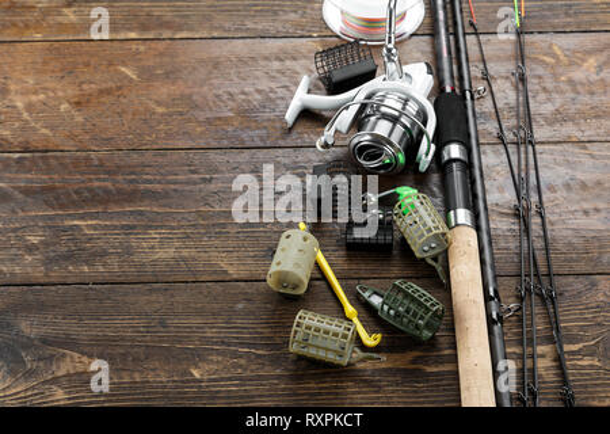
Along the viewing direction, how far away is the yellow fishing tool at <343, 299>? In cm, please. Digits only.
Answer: 78.5
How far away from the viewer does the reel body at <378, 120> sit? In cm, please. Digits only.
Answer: 81.7
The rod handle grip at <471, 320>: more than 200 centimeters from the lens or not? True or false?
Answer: False.
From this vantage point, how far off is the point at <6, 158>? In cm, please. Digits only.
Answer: 88.0
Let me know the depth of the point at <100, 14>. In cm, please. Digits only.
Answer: 98.5
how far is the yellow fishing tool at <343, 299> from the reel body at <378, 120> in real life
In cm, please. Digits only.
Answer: 16.4
